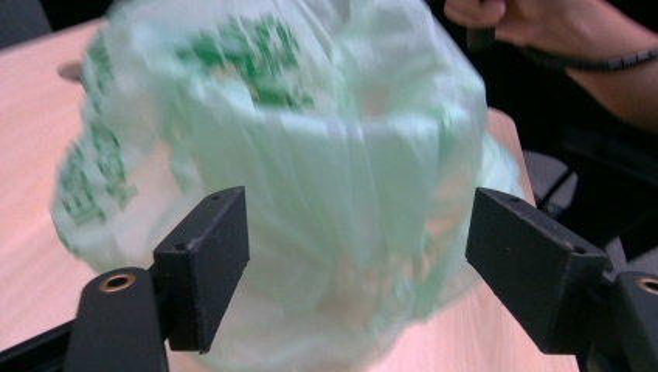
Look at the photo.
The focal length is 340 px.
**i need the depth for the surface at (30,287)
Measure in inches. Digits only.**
7.9

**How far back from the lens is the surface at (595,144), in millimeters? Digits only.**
434

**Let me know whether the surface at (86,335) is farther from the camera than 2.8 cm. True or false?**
True

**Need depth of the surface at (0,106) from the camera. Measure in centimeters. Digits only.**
30.6

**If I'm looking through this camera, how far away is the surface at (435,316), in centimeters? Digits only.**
24.5

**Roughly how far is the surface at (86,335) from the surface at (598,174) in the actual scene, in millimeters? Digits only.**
544

